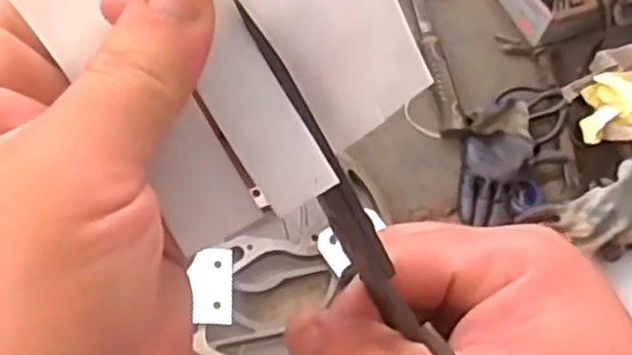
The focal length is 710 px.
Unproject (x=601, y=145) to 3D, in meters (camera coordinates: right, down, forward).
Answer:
(0.413, -0.050, 1.100)

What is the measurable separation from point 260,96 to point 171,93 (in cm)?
3.4

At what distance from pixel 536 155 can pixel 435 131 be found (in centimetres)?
14.4

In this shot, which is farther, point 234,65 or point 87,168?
point 234,65

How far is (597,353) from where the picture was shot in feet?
0.726

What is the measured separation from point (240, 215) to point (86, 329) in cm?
7.0

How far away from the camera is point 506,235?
24.8 centimetres

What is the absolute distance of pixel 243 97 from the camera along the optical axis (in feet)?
0.633

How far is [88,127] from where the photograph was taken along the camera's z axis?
0.481 ft

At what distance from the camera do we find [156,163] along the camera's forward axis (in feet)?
0.647

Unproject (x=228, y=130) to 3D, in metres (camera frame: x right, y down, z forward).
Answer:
(-0.024, -0.013, 0.193)

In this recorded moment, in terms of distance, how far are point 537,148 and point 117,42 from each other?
952mm

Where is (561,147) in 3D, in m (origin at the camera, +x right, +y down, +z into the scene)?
(0.350, -0.046, 1.077)

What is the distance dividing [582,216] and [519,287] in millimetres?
848

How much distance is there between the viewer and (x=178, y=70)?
0.167 metres

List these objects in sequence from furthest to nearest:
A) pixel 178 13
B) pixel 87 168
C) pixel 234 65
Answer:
pixel 234 65 → pixel 178 13 → pixel 87 168

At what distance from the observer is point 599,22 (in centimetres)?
116.8

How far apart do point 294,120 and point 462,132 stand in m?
0.902

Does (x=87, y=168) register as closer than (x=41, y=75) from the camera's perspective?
Yes

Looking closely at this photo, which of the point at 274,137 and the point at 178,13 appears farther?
the point at 274,137

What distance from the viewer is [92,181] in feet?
0.469

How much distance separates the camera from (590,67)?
119.4 centimetres

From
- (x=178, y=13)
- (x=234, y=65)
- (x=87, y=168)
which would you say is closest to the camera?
(x=87, y=168)
